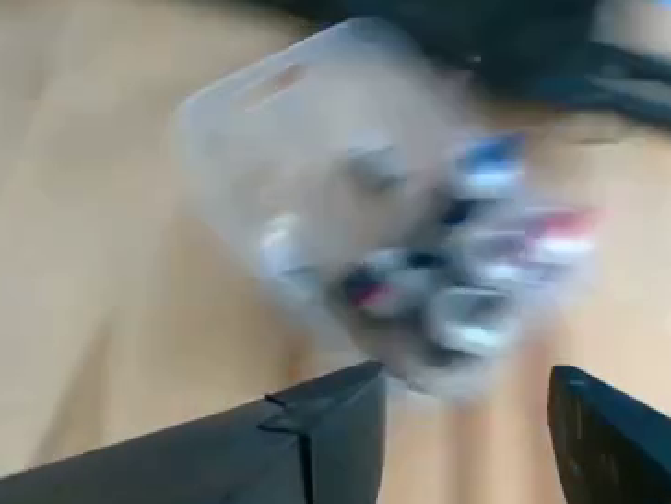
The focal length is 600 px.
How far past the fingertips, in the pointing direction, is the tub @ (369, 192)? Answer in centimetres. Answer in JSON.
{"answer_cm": 28.9}

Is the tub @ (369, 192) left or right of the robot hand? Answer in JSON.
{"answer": "left"}

